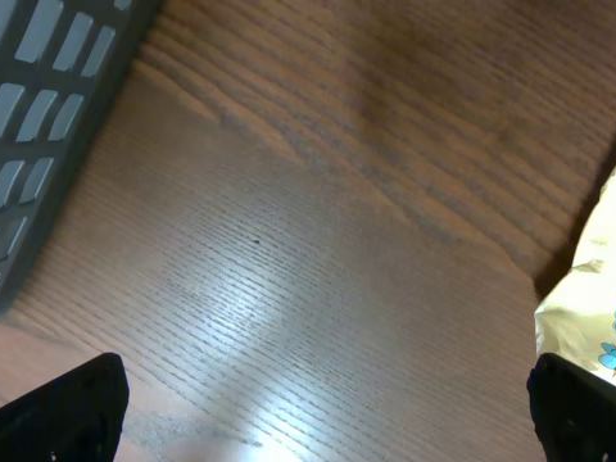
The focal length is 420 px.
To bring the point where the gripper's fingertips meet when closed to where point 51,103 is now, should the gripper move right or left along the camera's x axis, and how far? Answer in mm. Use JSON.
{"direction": "left", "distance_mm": 117}

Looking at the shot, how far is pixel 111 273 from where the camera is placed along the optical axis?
0.276m

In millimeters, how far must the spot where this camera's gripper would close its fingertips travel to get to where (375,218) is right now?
167

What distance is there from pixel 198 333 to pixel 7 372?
0.471 feet

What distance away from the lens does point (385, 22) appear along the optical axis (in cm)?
23.3

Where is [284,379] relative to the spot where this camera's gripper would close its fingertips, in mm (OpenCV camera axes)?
(-18, 64, 181)

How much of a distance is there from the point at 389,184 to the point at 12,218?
0.202m

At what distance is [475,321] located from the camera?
0.843ft

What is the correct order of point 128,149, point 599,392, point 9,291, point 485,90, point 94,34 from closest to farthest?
point 599,392 → point 94,34 → point 485,90 → point 128,149 → point 9,291

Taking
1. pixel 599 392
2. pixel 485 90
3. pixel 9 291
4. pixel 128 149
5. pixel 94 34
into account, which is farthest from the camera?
pixel 9 291

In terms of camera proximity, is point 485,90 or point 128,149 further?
point 128,149

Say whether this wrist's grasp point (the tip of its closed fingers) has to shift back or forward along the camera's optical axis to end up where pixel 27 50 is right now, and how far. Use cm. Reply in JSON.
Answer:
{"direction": "forward", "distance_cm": 6.1}

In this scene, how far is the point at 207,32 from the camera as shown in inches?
9.59

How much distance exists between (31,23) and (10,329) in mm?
225

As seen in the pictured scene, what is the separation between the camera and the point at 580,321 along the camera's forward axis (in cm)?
21.7

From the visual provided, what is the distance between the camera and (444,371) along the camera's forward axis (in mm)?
265

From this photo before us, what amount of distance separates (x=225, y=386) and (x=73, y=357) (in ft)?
0.350

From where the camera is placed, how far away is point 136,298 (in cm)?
27.7

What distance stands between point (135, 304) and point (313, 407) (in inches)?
5.37

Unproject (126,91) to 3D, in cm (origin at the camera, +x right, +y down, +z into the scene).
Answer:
(-10.9, -8.4, 25.4)

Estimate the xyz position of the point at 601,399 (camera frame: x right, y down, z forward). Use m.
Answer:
(0.051, 0.029, 0.069)

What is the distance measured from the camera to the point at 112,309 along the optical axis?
28.0 cm

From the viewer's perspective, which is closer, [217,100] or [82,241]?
[217,100]

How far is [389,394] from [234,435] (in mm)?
111

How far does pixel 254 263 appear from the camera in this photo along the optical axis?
26.5cm

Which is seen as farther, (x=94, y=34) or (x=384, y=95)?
(x=384, y=95)

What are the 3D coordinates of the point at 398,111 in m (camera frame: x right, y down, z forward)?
(0.053, -0.070, 0.240)
